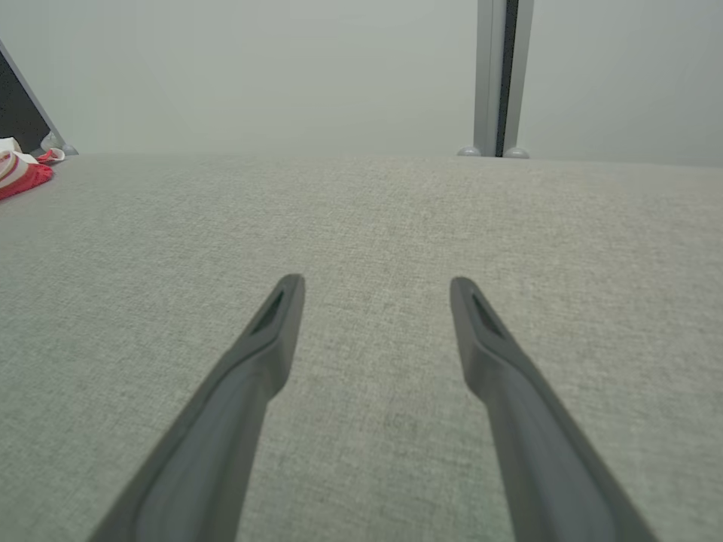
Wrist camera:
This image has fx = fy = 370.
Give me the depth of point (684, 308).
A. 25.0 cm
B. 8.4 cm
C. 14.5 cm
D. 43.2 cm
C

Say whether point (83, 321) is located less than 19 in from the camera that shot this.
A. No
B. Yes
B

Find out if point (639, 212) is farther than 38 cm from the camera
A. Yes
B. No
B

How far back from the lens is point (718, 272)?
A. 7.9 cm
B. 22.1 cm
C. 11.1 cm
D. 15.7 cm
D

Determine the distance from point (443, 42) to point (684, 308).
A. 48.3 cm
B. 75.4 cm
A

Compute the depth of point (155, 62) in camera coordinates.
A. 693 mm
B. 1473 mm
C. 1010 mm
A

